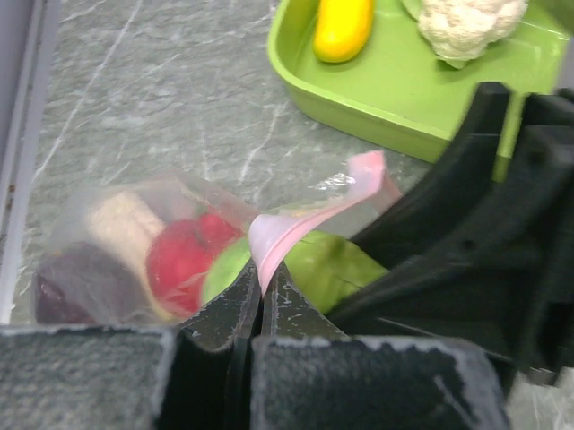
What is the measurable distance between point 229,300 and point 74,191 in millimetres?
382

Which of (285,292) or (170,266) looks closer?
(285,292)

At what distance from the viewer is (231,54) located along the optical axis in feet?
1.558

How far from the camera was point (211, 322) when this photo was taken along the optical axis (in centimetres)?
8.2

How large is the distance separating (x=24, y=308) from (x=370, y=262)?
0.352 metres

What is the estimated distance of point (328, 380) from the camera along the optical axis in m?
0.031

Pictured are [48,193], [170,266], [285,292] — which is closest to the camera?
[285,292]

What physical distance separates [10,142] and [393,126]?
0.439 metres

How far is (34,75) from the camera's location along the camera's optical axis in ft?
1.600

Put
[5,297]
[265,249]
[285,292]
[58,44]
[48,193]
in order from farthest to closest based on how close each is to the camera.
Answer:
[58,44], [48,193], [5,297], [265,249], [285,292]

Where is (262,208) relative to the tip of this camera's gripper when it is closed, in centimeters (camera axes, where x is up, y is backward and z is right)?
(2.5, -24.9, -1.9)

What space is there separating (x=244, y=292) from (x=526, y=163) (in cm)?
9.0

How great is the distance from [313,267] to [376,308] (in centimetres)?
2.8

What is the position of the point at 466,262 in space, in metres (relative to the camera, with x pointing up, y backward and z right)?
(-0.015, -0.125, 0.058)

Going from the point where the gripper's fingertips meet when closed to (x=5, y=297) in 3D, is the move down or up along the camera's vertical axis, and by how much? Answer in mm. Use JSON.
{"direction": "down", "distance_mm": 63}

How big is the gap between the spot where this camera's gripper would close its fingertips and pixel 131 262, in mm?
217

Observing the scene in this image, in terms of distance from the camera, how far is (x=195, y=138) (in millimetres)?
431

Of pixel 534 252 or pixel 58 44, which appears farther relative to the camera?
pixel 58 44

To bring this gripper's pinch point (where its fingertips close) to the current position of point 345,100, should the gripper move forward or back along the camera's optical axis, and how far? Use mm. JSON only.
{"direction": "forward", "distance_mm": 200}

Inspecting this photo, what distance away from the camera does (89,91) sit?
1.506 feet

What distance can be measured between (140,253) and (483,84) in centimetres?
27.9

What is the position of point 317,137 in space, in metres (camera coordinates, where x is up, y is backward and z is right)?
(0.085, -0.428, 0.033)

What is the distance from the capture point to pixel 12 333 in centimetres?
3.4

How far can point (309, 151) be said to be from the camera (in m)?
0.421

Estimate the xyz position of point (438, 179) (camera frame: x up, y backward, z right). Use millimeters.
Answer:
(15, -166, 65)

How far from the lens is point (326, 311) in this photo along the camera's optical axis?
0.153 m

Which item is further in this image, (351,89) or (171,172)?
(351,89)
